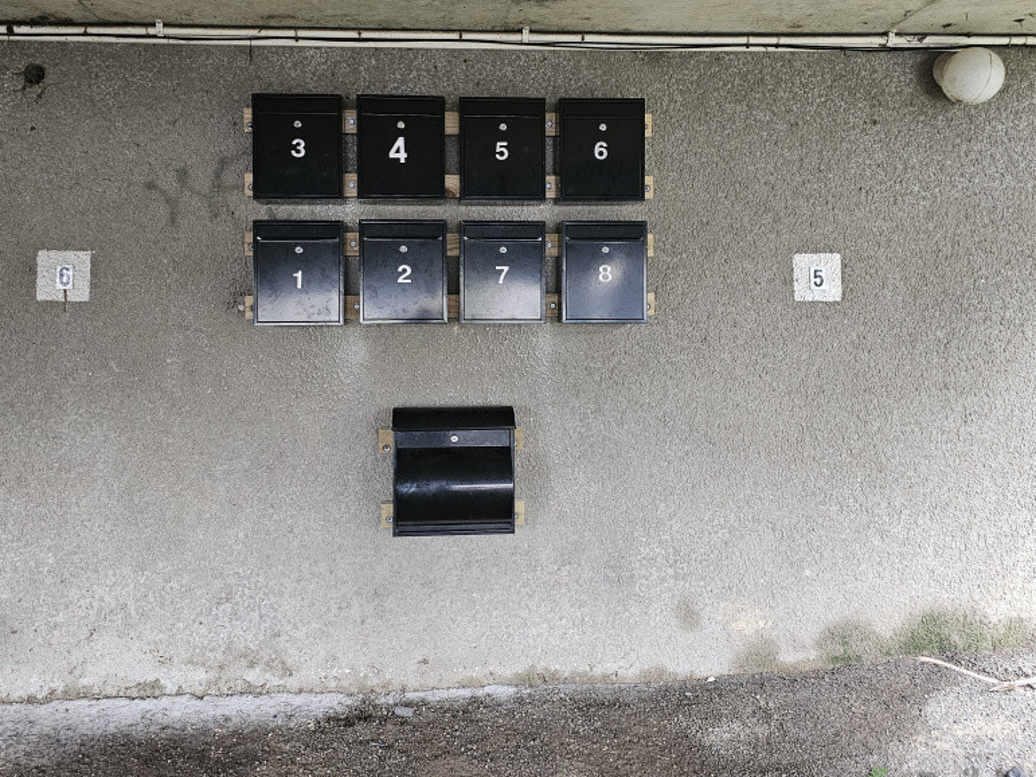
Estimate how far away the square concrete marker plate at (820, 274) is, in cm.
233.4
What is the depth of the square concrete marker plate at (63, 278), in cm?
217.0
